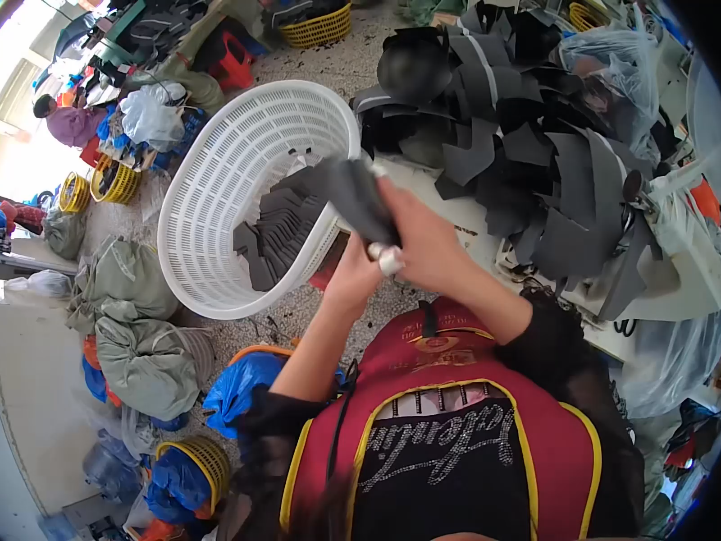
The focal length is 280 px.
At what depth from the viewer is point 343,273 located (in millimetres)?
294

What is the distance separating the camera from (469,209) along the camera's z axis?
567 mm

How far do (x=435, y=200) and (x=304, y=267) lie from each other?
0.326 m

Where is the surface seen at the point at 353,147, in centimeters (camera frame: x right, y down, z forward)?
(-1.1, -24.1, 50.6)

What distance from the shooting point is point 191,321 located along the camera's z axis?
4.368 ft

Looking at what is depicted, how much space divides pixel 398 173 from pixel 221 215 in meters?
0.538

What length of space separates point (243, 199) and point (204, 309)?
420 millimetres

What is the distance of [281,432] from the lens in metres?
0.299

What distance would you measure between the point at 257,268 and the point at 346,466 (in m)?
0.670

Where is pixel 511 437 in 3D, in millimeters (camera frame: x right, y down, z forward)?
(124, 131, 167)

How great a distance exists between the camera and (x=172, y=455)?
39.77 inches

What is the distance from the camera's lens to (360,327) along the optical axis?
4.203 ft

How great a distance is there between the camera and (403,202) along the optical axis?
0.270 metres

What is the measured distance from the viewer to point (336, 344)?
31.2 centimetres

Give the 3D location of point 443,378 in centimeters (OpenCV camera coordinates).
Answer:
(8.2, 10.4, 24.6)

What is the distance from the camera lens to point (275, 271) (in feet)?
2.484

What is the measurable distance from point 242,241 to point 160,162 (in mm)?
1554
